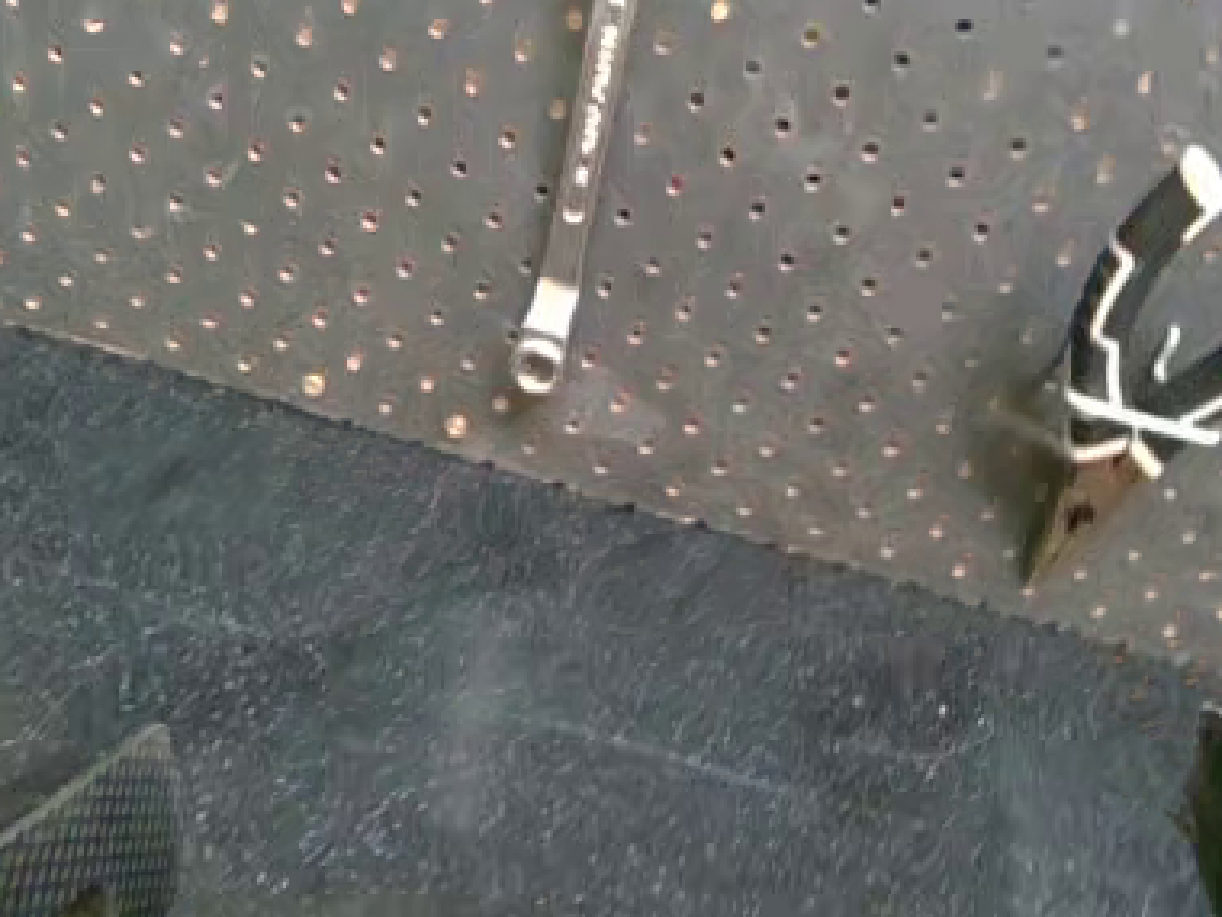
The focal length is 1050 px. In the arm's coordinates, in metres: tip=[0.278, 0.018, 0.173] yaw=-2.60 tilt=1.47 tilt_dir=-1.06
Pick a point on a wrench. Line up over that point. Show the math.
Wrench: pixel (583, 120)
Where the gripper would land: below the picture
Gap right in the picture: about -0.033 m
Gap up in the picture: about 0.221 m
Picture right, in the arm's axes = (cos(yaw), sin(yaw)) = (cos(-2.60), sin(-2.60)) = (-0.857, -0.516)
Picture up, in the arm's axes = (-sin(yaw), cos(yaw)) = (0.516, -0.857)
Move = gap right * picture right + gap up * picture up = -0.033 * (-0.857, -0.516) + 0.221 * (0.516, -0.857) = (0.142, -0.172) m
Target = tip + move = (0.278, 0.018) + (0.142, -0.172) = (0.420, -0.154) m
Length of the move = sqrt(0.142^2 + (-0.172)^2) = 0.223 m
Lined up to begin with (within 0.02 m)? 0.223 >= 0.02, so no
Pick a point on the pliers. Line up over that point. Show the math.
Pliers: pixel (1107, 323)
Where the gripper would land: below the picture
Gap right in the picture: about 0.113 m
Gap up in the picture: about 0.184 m
Picture right, in the arm's axes = (cos(yaw), sin(yaw)) = (cos(-2.60), sin(-2.60)) = (-0.857, -0.516)
Picture up, in the arm's axes = (-sin(yaw), cos(yaw)) = (0.516, -0.857)
Move = gap right * picture right + gap up * picture up = 0.113 * (-0.857, -0.516) + 0.184 * (0.516, -0.857) = (-0.002, -0.216) m
Target = tip + move = (0.278, 0.018) + (-0.002, -0.216) = (0.276, -0.198) m
Length of the move = sqrt((-0.002)^2 + (-0.216)^2) = 0.216 m
Lined up to begin with (within 0.02 m)? 0.216 >= 0.02, so no
